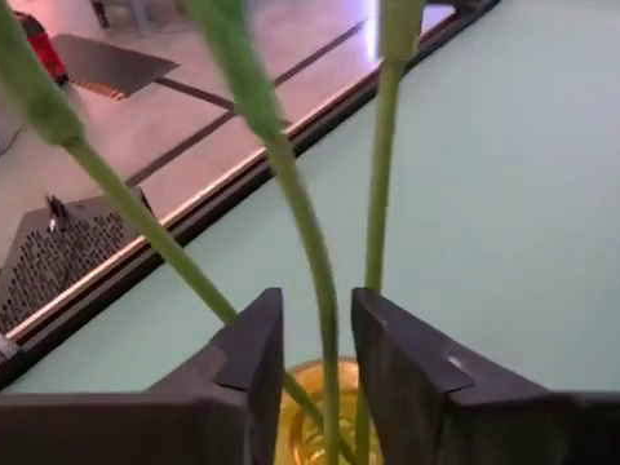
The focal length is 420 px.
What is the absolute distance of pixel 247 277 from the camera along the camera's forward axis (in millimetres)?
282

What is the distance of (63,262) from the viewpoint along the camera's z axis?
2.219 ft

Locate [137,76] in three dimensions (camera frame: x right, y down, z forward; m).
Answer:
(-1.039, -0.936, 2.444)

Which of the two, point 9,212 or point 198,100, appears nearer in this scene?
point 9,212

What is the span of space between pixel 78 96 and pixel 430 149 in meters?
2.60

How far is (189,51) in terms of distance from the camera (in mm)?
2638

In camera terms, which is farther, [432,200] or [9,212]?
[9,212]

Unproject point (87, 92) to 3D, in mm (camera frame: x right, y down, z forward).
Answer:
(-1325, -833, 2388)

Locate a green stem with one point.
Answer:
[315, 252]

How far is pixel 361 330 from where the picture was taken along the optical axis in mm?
97

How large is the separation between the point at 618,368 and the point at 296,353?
16.6cm

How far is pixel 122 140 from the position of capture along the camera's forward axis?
1.99 m

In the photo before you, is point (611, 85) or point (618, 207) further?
point (611, 85)

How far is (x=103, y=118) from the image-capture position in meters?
2.16

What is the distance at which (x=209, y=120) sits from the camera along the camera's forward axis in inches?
79.53

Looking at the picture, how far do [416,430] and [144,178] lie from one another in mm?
1850

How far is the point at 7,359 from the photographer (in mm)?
232

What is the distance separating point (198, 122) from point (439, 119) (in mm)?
1815
